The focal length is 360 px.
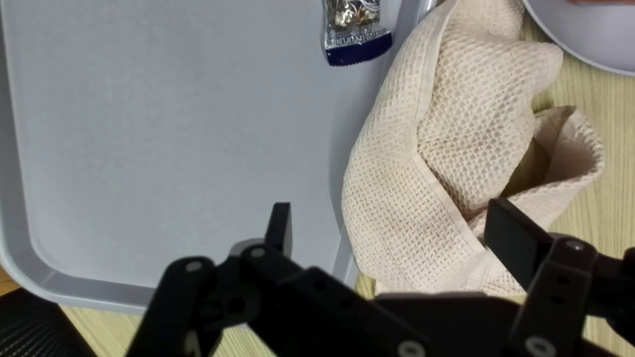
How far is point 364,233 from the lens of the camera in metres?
0.280

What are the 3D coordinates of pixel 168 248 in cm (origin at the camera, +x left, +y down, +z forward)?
(13.5, 6.6, 32.2)

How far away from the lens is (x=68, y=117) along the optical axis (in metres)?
0.276

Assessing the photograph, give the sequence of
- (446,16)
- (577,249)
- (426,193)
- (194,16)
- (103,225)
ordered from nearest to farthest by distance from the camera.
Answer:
(577,249)
(446,16)
(194,16)
(426,193)
(103,225)

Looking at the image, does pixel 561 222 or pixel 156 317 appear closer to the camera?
pixel 156 317

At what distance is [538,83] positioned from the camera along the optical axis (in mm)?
229

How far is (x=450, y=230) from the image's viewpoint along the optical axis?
0.260 meters

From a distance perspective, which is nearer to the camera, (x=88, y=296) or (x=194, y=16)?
(x=194, y=16)

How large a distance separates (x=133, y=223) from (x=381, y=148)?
0.725 feet

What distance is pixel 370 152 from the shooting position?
251 mm

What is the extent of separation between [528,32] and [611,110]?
0.096m

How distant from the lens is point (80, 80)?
0.265 metres

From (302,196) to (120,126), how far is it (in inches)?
5.97

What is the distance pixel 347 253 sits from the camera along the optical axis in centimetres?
31.8

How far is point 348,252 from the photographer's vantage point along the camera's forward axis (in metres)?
0.316

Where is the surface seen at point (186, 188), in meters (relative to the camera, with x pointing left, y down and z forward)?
(0.111, 0.012, 0.300)

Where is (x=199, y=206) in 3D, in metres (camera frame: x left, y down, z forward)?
(0.103, 0.027, 0.306)

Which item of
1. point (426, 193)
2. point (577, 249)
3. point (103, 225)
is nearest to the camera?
point (577, 249)

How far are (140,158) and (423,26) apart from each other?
0.232 metres

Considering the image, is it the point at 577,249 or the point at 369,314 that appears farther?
the point at 577,249

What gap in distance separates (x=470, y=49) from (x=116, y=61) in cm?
24.3

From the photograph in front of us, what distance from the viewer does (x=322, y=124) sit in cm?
28.0

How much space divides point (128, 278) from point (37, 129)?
0.148 m
